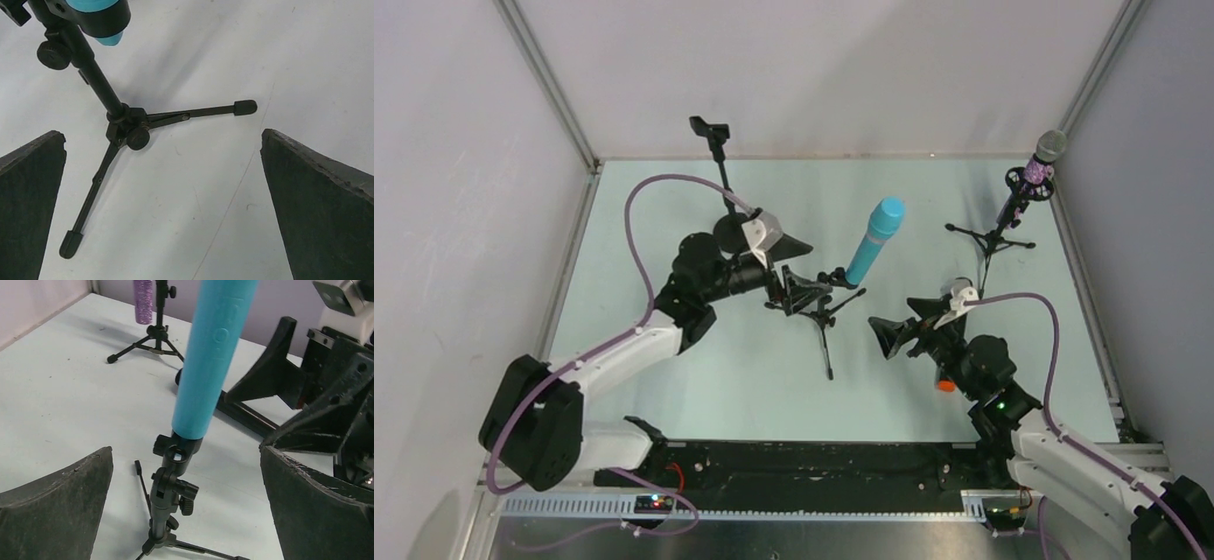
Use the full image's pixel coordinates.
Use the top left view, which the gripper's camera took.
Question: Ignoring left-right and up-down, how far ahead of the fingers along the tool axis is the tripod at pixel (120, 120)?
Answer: Around 9.6 cm to go.

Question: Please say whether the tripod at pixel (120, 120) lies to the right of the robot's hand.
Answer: nope

